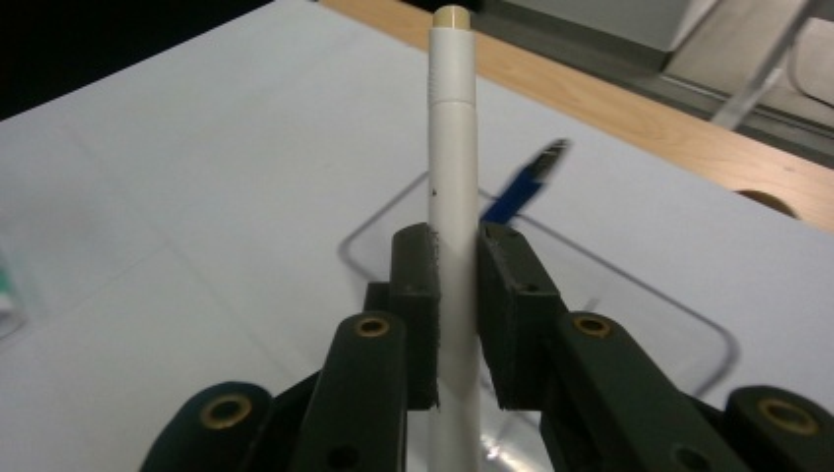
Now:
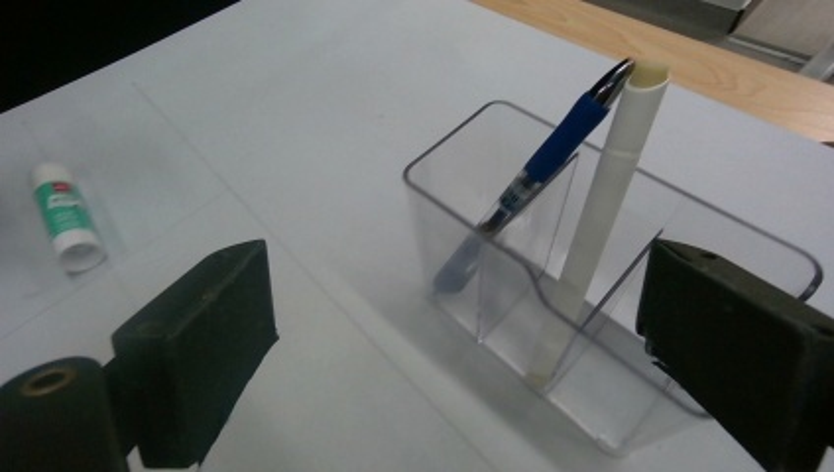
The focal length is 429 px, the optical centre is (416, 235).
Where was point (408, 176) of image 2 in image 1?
[347, 251]
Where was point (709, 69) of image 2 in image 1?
[640, 119]
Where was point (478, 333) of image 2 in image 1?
hidden
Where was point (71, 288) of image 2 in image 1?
out of view
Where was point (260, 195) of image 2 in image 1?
[202, 249]
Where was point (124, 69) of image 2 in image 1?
[56, 111]
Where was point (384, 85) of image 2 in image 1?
[333, 132]
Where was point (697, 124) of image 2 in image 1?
[631, 175]
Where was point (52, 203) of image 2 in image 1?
out of view
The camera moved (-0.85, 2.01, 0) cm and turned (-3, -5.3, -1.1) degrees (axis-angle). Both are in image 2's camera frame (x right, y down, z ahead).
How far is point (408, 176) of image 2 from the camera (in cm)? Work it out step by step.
Same point in image 1: (347, 251)
Lens distortion: small
With the camera's turn undone = (347, 251) rotated by (3, 5.3, 1.1) degrees = (387, 228)
Shift in y = 228 - 176 = 52 px
Pixels from centre = 228 - 235 = -7 px
Depth = (focal length × move down - pixels from centre × move ahead) / shift = (429 × 2.01 - (-7) × 0) / 52 = (862.29 - 0) / 52 = 862.29 / 52 = 16.6 cm
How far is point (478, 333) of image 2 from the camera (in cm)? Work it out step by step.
Same point in image 1: hidden, so can't triangulate
Estimated depth ≈ 22.4 cm
